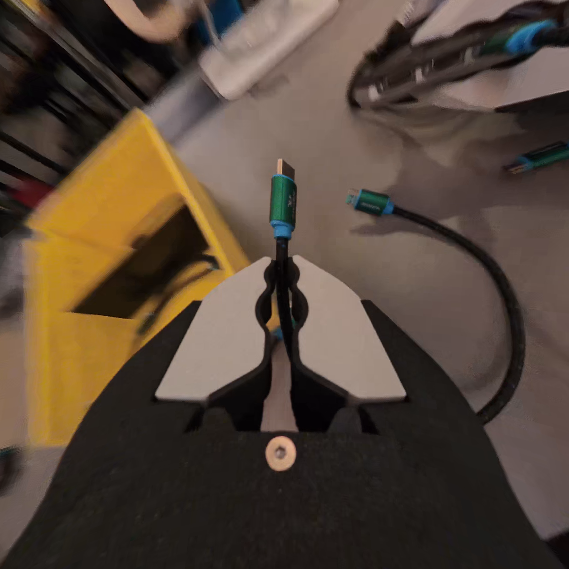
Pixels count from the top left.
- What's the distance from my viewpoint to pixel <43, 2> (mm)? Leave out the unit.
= 1297
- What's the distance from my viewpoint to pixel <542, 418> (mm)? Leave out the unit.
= 162
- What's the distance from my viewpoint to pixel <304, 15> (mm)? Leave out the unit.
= 386
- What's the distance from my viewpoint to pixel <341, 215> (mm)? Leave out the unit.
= 263
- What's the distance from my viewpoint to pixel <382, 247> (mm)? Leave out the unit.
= 236
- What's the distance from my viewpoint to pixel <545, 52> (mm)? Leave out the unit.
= 139
